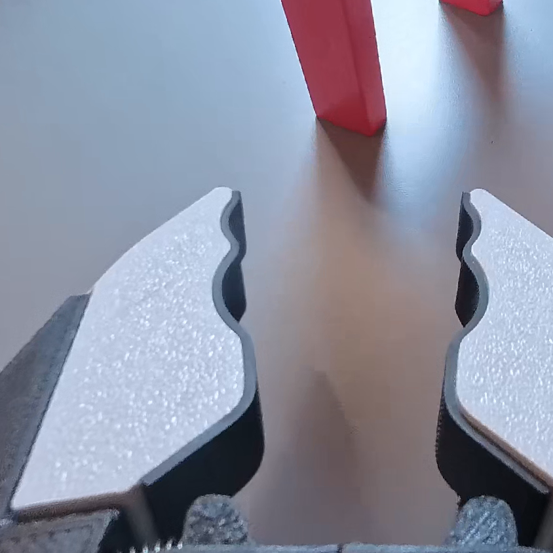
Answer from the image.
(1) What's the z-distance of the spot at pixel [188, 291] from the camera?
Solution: Approximately 97 mm
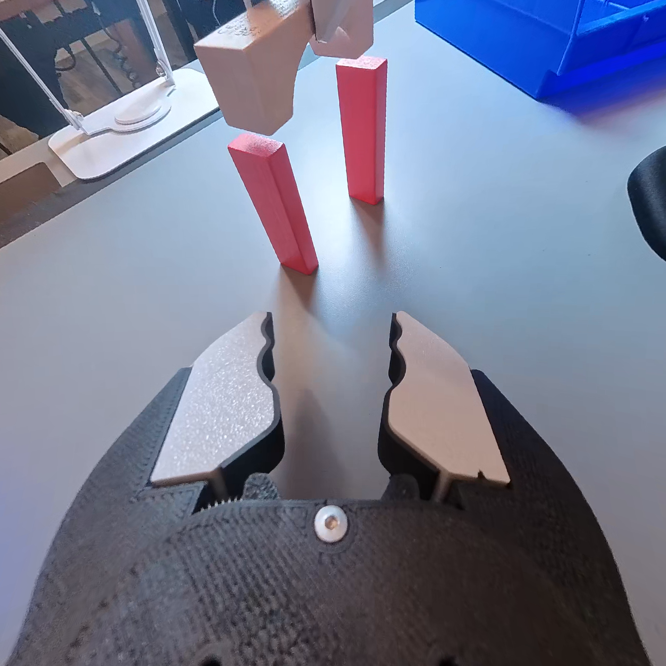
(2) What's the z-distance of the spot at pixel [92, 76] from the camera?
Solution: Approximately 2424 mm
